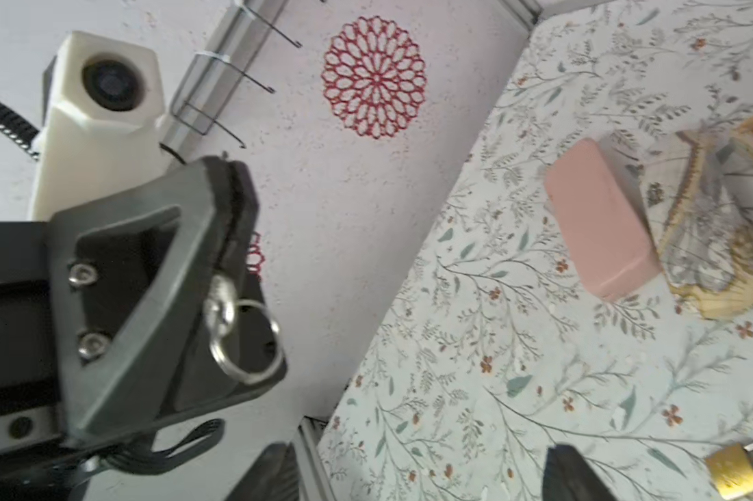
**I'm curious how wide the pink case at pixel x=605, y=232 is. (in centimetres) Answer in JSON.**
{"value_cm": 6.7}

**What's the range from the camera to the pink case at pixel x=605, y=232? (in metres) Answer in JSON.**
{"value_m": 0.406}

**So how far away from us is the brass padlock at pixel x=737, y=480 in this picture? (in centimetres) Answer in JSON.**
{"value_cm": 27.6}

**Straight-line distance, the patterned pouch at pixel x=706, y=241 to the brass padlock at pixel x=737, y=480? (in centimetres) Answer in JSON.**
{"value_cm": 14.3}

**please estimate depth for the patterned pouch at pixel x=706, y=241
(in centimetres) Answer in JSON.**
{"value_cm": 32.9}

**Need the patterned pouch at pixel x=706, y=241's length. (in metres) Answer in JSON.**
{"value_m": 0.148}

